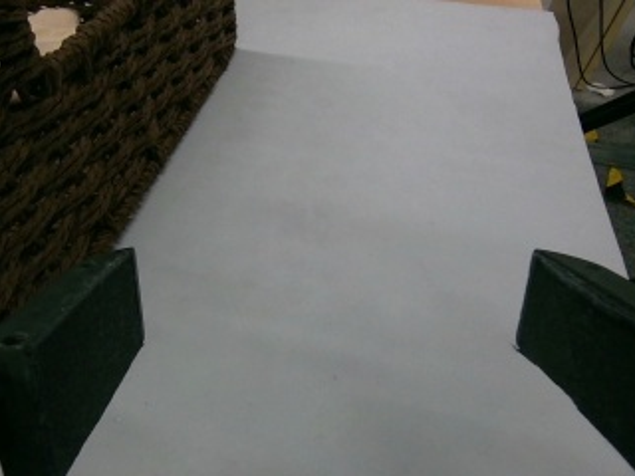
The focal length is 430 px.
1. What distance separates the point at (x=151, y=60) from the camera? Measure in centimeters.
around 17.6 cm
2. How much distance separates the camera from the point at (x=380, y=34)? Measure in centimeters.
around 29.2 cm
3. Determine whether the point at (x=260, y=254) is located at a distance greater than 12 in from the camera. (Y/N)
N
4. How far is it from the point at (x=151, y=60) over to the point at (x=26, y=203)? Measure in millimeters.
around 88 mm
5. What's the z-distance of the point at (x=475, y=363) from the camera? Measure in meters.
around 0.143 m
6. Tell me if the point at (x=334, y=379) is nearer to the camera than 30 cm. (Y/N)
Y
